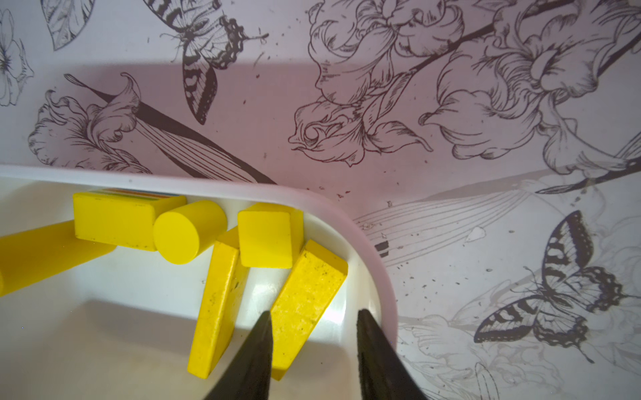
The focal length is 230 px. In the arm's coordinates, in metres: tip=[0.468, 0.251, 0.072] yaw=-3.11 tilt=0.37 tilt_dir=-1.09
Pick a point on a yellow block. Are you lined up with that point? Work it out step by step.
Yellow block: at (319, 271)
Spot straight below the gripper: (327, 278)
Gap right in the image ≈ -0.004 m
Gap up in the image ≈ 0.004 m
Image right, in the arm's axes = (cos(yaw), sin(yaw)) = (cos(-3.11), sin(-3.11)) = (-1.000, -0.032)
Image up, in the arm's axes = (-sin(yaw), cos(yaw)) = (0.032, -1.000)
Move = gap right · image right + gap up · image up = -0.004 · (-1.000, -0.032) + 0.004 · (0.032, -1.000) = (0.004, -0.004) m
New position = tip + move = (0.468, 0.251) + (0.004, -0.004) = (0.472, 0.247) m
Length of the move = √(0.004² + (-0.004)²) = 0.006 m
Lined up (within 0.02 m)? 0.006 < 0.02, so yes
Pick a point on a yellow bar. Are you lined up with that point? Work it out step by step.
Yellow bar: at (228, 272)
Spot straight below the gripper: (327, 278)
Gap right in the image ≈ -0.056 m
Gap up in the image ≈ 0.004 m
Image right, in the arm's axes = (cos(yaw), sin(yaw)) = (cos(-3.11), sin(-3.11)) = (-1.000, -0.032)
Image up, in the arm's axes = (-sin(yaw), cos(yaw)) = (0.032, -1.000)
Move = gap right · image right + gap up · image up = -0.056 · (-1.000, -0.032) + 0.004 · (0.032, -1.000) = (0.056, -0.002) m
New position = tip + move = (0.468, 0.251) + (0.056, -0.002) = (0.524, 0.249) m
Length of the move = √(0.056² + (-0.002)²) = 0.056 m
Lined up (within 0.02 m)? 0.056 ≥ 0.02, so no
